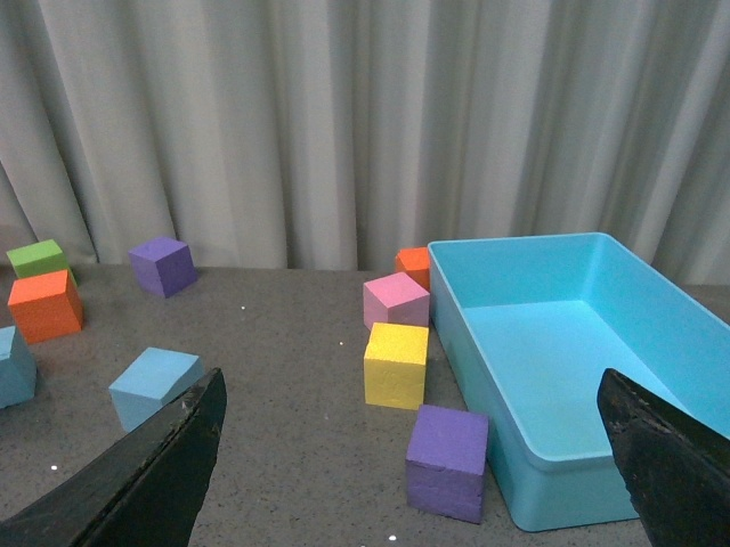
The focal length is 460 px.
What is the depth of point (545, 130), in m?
0.633
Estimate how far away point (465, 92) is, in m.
0.629
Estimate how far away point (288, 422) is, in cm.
44.5
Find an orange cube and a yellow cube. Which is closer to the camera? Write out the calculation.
Orange cube: pixel (43, 302), depth ≈ 54.1 cm
Yellow cube: pixel (396, 350), depth ≈ 43.7 cm
Compare the depths: 43.7 < 54.1
Answer: yellow cube
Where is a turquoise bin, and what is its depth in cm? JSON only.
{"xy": [536, 313], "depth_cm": 60.2}
